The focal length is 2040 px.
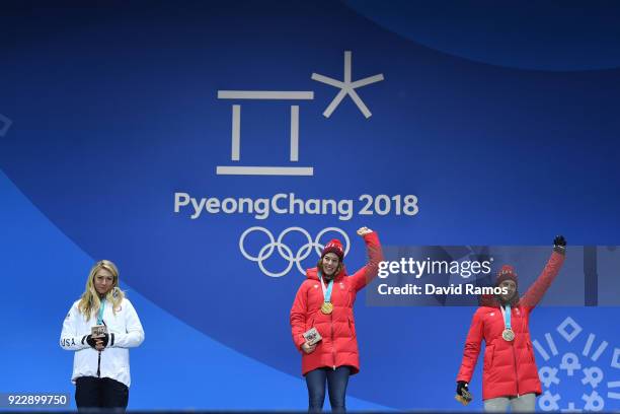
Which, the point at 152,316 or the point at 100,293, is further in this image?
the point at 152,316

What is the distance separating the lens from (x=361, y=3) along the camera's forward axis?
57.4ft

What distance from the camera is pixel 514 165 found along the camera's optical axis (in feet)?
56.6

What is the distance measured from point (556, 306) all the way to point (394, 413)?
7.25m

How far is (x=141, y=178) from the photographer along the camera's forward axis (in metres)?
17.4

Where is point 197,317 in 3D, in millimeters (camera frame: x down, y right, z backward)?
(927, -952, -17219)

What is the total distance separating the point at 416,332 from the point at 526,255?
1122mm

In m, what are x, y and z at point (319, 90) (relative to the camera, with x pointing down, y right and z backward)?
(-0.99, 0.08, -17.44)

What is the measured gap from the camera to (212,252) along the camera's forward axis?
1730 centimetres

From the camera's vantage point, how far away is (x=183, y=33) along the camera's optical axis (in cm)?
1762

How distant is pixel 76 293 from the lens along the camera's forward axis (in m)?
17.4

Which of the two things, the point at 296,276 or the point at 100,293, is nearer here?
the point at 100,293

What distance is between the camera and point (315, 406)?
46.6 ft

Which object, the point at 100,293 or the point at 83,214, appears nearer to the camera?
the point at 100,293

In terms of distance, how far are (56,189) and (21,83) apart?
982 millimetres

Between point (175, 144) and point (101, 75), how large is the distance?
89cm

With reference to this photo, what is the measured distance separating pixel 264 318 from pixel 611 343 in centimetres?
290

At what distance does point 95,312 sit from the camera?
13977 mm

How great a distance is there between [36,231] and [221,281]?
1638 millimetres

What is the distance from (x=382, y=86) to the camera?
1742cm

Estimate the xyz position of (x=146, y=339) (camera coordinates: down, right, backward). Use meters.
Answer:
(1.11, -1.38, -17.20)
